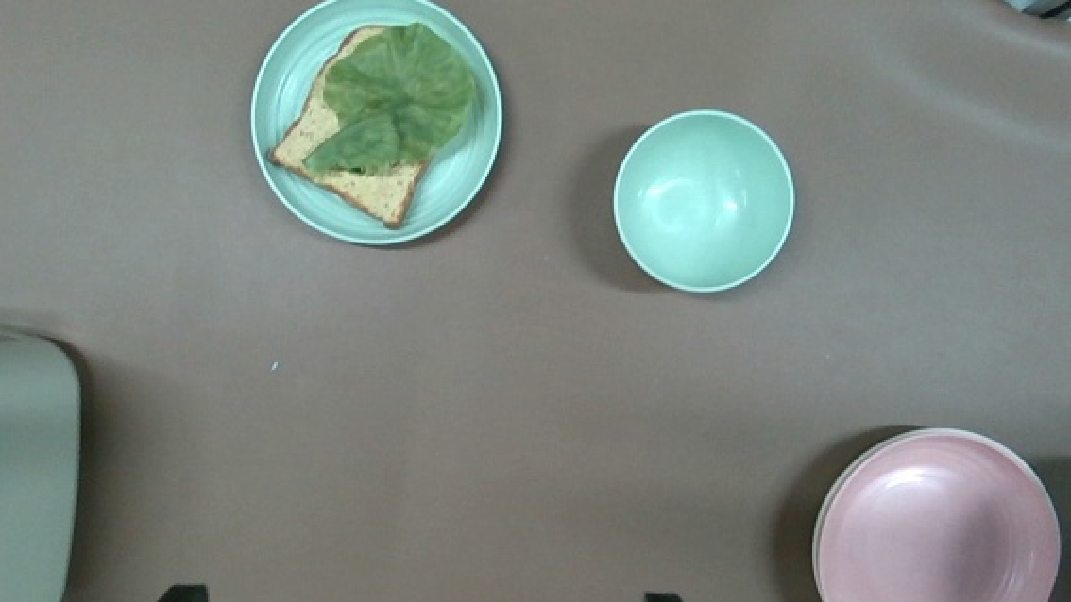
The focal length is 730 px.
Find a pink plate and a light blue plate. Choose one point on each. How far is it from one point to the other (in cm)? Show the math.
Pink plate: pixel (934, 553), depth ≈ 58.8 cm
Light blue plate: pixel (459, 168), depth ≈ 59.2 cm
Offset across the image ≈ 49.5 cm
Depth offset = 59.2 − 58.8 = 0.4 cm
Straight-line distance = √(offset across the image² + depth offset²) = √(49.5² + 0.4²) = 49.5 cm
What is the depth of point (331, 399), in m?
0.609
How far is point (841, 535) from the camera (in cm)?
58.4
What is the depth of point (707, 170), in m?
0.578
